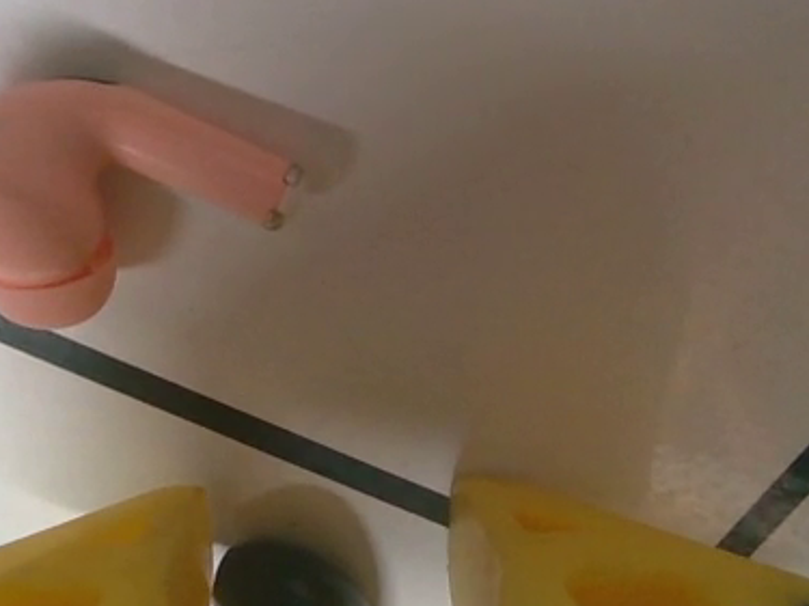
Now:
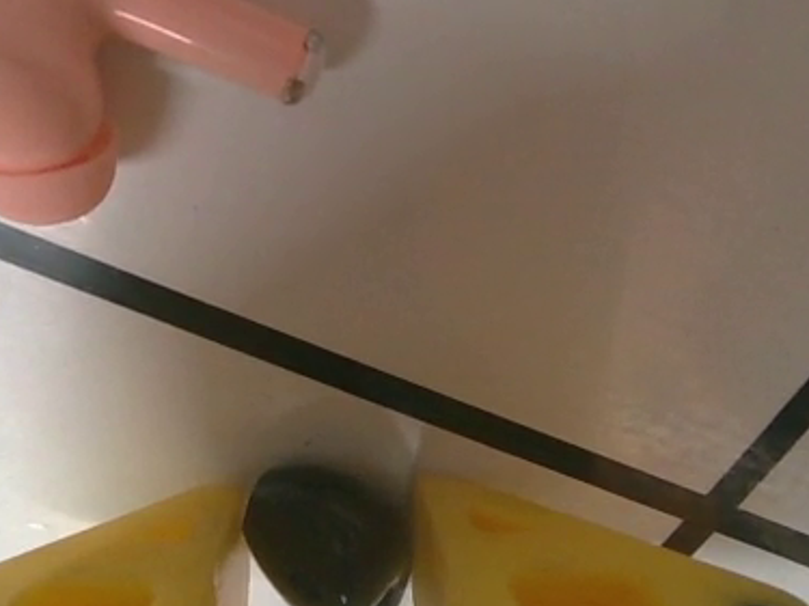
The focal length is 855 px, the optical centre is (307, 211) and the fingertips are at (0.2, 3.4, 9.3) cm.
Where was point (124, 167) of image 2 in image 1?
[123, 276]
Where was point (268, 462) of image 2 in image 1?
[255, 538]
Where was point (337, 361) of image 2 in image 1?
[321, 450]
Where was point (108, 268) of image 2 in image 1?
[112, 360]
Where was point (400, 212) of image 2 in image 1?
[379, 322]
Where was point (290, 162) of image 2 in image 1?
[276, 275]
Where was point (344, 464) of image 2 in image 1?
[319, 544]
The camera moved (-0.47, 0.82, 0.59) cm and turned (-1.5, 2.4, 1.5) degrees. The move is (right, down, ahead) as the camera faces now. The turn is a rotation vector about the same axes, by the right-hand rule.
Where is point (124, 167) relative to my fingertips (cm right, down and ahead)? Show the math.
In image 1: (123, 276)
Lens distortion: small
Corrected for the turn = (123, 276) rotated by (1.5, -2.4, -1.5) degrees = (87, 259)
Shift in y = 259 - 167 = 92 px
Pixels from centre = 259 - 211 = 48 px
Depth = (focal length * move down - pixels from centre * move ahead) / shift = (855 * 0.82 - 48 * 0.59) / 92 = (701.1 - 28.32) / 92 = 672.78 / 92 = 7.3 cm
Right of the camera = (x - centre x) * depth / focal length = (124 - 307) * 7.3 / 855 = -1.6 cm
Down from the camera = (y - centre y) * depth / focal length = (167 - 211) * 7.3 / 855 = -0.4 cm
Offset = (right, down, depth) - fingertips = (-1.6, -0.4, 7.3) - (0.2, 3.4, 9.3) = (-1.8, -3.8, -2.0) cm
Between the fingers? no
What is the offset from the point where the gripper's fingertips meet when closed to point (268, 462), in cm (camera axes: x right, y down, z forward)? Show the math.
In image 1: (255, 538)
Lens distortion: small
Corrected for the turn = (255, 538) rotated by (1.5, -2.4, -1.5) degrees = (228, 515)
Shift in y = 515 - 462 = 53 px
Pixels from centre = 515 - 211 = 304 px
Depth = (focal length * move down - pixels from centre * move ahead) / shift = (855 * 0.82 - 304 * 0.59) / 53 = (701.1 - 179.36) / 53 = 521.74 / 53 = 9.8 cm
Right of the camera = (x - centre x) * depth / focal length = (268 - 307) * 9.8 / 855 = -0.4 cm
Down from the camera = (y - centre y) * depth / focal length = (462 - 211) * 9.8 / 855 = 2.9 cm
Offset = (right, down, depth) - fingertips = (-0.4, 2.9, 9.8) - (0.2, 3.4, 9.3) = (-0.6, -0.5, 0.5) cm
Between the fingers? maybe
